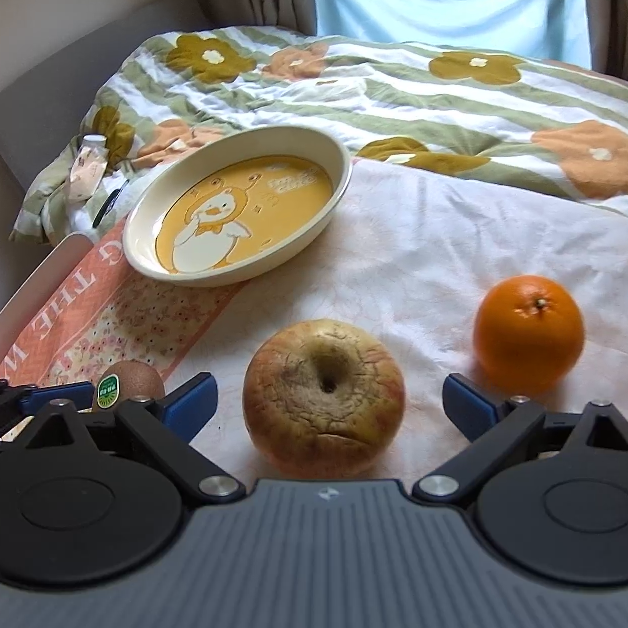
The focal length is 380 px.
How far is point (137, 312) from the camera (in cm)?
26.9
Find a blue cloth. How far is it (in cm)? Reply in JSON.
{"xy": [524, 17], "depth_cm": 96.3}
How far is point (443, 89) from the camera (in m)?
0.79
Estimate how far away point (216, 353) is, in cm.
23.2
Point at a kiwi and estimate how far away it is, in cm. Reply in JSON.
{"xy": [125, 379], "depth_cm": 19.0}
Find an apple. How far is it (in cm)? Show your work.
Location: (323, 397)
Opposite edges: (242, 399), (404, 399)
Span in the image = 404 - 242 = 162 px
Physical span ≈ 6.6 cm
Depth = focal length × physical span / span in the image = 380 × 6.6 / 162 = 15.5 cm
